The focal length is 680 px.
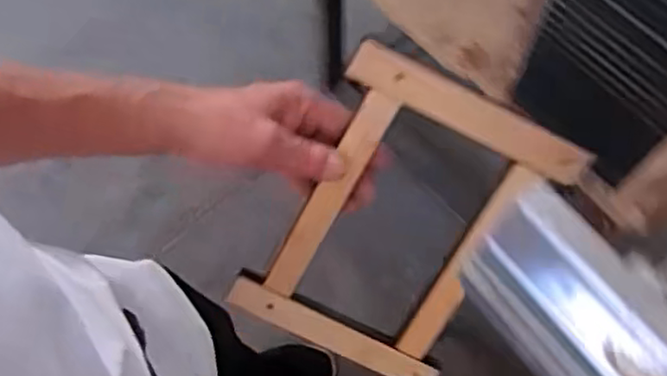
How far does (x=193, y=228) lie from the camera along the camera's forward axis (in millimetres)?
1699

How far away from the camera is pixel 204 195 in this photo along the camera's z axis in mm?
1688

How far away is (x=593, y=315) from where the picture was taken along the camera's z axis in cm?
26.0

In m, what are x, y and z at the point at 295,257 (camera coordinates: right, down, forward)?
(-0.029, 0.053, 0.527)

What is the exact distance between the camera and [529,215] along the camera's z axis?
0.271 meters

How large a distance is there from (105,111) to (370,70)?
0.622 feet

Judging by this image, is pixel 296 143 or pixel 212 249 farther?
pixel 212 249

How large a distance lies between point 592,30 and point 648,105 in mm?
99

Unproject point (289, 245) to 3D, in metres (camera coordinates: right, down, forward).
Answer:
(-0.034, 0.044, 0.523)

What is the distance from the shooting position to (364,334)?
1.810 ft

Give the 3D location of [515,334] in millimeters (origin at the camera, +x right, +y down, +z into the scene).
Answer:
(83, 67, 314)

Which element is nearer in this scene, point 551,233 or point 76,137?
point 551,233

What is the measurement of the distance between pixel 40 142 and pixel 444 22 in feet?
2.196

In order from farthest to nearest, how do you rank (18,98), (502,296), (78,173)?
(78,173) > (18,98) > (502,296)

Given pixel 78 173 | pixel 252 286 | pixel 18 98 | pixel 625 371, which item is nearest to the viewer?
pixel 625 371

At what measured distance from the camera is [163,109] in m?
0.481

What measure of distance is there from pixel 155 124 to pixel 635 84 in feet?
1.653

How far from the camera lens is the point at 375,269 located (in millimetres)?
1607

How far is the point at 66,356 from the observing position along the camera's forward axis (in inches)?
12.94

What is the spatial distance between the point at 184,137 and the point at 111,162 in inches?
49.18

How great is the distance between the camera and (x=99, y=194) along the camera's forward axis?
5.479 feet

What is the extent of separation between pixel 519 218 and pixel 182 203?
4.886 feet

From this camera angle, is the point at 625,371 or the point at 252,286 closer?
the point at 625,371
